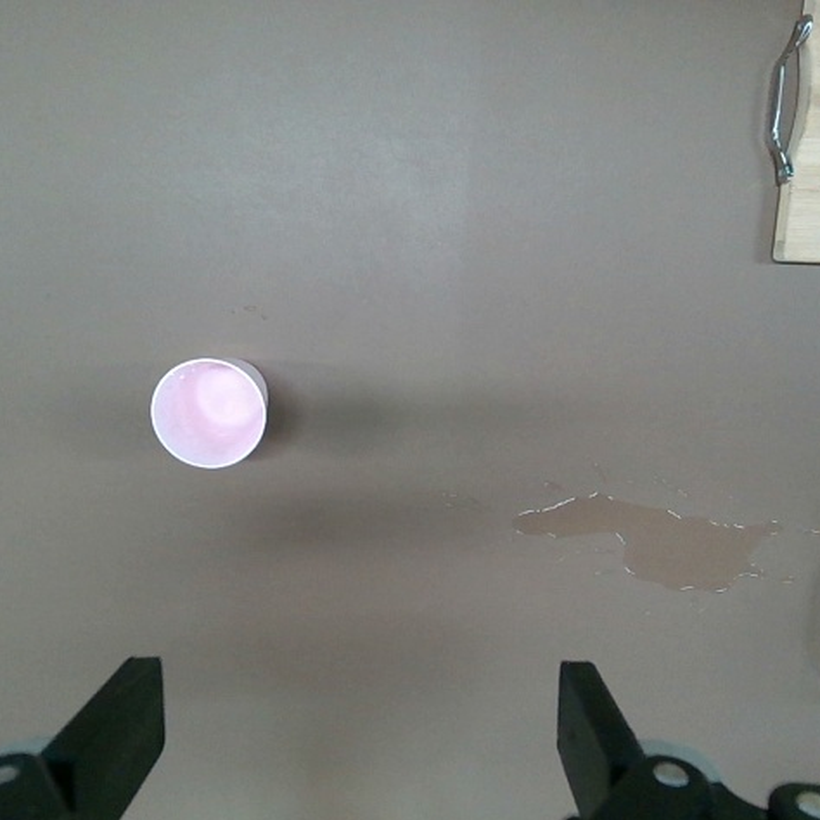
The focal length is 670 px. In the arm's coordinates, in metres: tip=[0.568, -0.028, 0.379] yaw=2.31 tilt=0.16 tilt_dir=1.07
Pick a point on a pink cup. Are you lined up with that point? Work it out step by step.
Pink cup: at (206, 402)
Going straight down, the gripper lands at: (367, 384)
Gap right in the picture ~ -0.127 m
Gap up in the picture ~ -0.009 m
Picture right, in the arm's axes = (cos(yaw), sin(yaw)) = (cos(2.31), sin(2.31)) = (-0.674, 0.739)
Picture up, in the arm's axes = (-sin(yaw), cos(yaw)) = (-0.739, -0.674)
Move = gap right * picture right + gap up * picture up = -0.127 * (-0.674, 0.739) + (-0.009) * (-0.739, -0.674) = (0.092, -0.088) m
New position = tip + move = (0.568, -0.028) + (0.092, -0.088) = (0.660, -0.116) m
Length of the move = sqrt(0.092**2 + (-0.088)**2) = 0.127 m
Lined up (within 0.02 m)? 0.127 >= 0.02, so no
